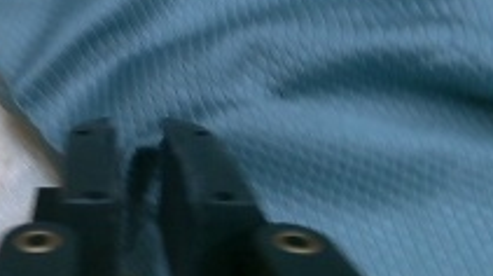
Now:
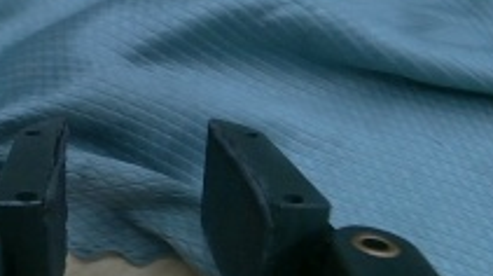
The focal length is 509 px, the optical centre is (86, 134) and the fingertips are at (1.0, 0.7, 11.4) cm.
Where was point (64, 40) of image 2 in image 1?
[189, 64]
